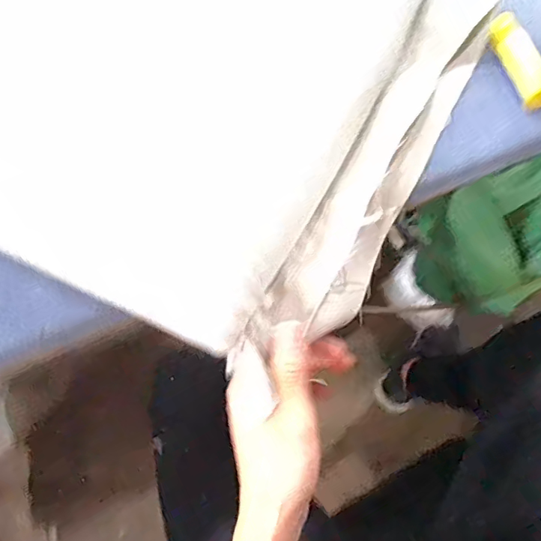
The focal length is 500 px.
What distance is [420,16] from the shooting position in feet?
1.60

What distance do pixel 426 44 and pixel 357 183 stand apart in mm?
192

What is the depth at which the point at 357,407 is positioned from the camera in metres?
1.26

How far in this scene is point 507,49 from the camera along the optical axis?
1.554 feet

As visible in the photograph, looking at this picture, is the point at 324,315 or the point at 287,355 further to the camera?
the point at 324,315

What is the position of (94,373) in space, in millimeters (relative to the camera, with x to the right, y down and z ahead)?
(-354, 209, 1003)

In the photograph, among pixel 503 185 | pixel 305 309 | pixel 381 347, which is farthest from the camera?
pixel 381 347

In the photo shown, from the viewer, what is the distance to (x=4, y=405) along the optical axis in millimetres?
1021

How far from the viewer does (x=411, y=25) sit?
1.587 feet

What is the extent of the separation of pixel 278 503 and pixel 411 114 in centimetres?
33.3

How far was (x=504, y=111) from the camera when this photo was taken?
1.572 feet

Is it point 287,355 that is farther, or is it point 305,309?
point 305,309

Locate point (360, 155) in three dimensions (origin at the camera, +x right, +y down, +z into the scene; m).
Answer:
(0.074, -0.093, 0.409)

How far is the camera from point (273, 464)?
31.2 cm

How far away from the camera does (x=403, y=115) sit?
437mm

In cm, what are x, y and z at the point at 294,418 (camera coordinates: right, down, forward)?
(1.6, 9.4, 31.4)

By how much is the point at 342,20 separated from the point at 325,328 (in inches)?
12.06

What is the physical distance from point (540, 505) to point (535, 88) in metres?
0.93

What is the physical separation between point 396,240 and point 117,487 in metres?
0.88

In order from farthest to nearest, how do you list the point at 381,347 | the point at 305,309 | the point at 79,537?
the point at 381,347 → the point at 79,537 → the point at 305,309

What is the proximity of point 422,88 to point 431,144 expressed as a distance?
5.8cm

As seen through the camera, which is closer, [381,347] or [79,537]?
[79,537]

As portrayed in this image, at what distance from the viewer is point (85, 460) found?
98.2cm
